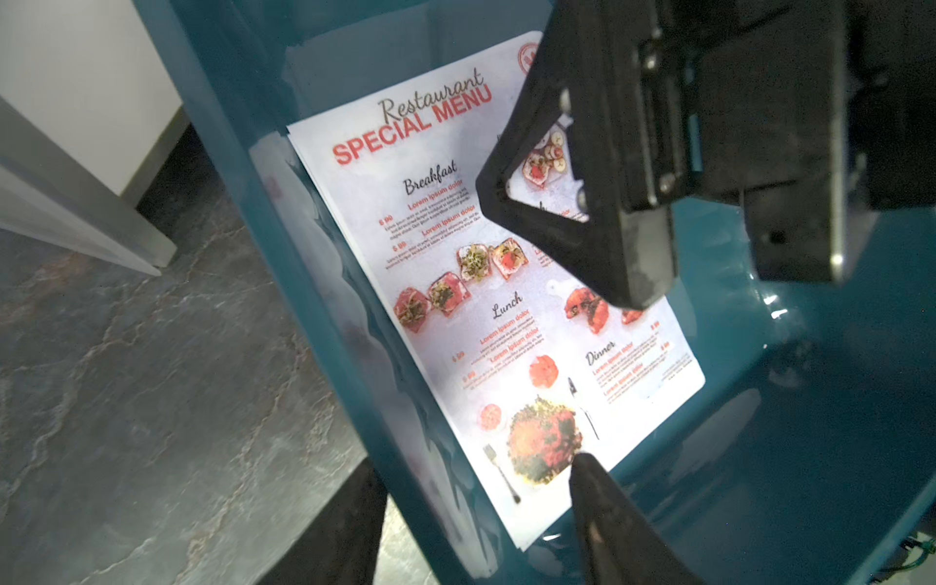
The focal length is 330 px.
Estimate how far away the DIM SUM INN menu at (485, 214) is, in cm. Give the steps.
Physical size ~ 21.0 cm
Edges: (411, 80), (621, 458)
Size in the image = sqrt((621 - 411)**2 + (458 - 80)**2) = 432 px
Depth = focal length * physical size / size in the image = 330 * 21.0 / 432 = 16.0 cm
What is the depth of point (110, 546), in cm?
13.2
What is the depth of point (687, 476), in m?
0.17
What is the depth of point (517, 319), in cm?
16.6
